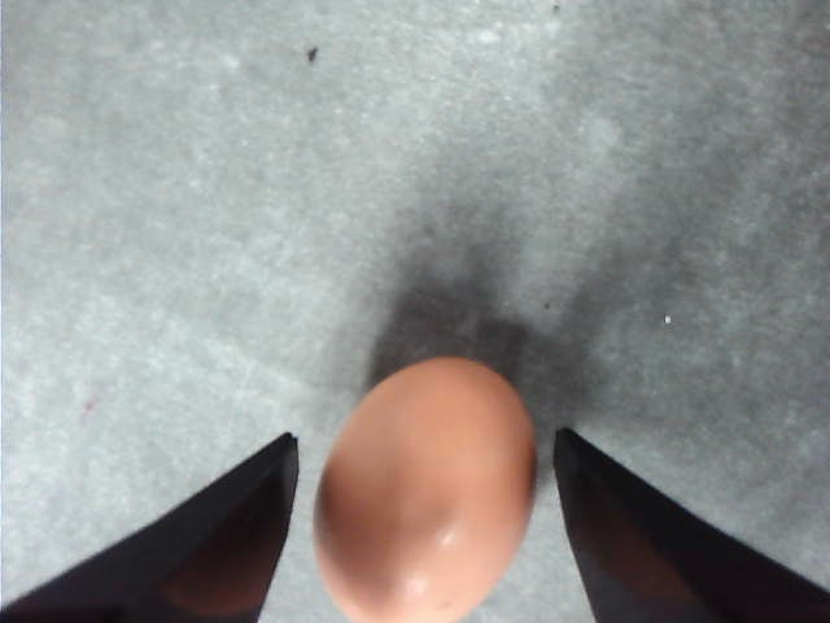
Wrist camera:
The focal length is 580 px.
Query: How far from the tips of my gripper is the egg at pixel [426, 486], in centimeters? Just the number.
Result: 1.8
